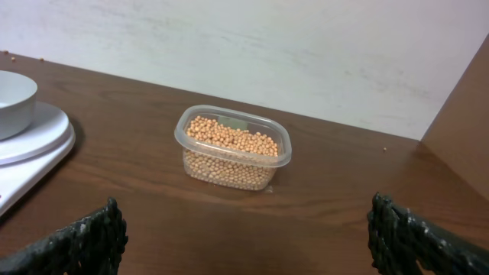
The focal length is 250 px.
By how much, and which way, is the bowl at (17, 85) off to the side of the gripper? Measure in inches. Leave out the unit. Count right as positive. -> -11
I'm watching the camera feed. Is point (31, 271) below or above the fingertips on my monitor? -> Below.
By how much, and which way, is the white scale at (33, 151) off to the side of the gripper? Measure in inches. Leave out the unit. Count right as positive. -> -9
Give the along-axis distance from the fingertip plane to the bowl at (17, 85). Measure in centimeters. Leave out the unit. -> 23
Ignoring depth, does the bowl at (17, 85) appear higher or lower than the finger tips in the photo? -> Higher.
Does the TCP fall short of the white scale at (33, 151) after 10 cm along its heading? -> Yep.
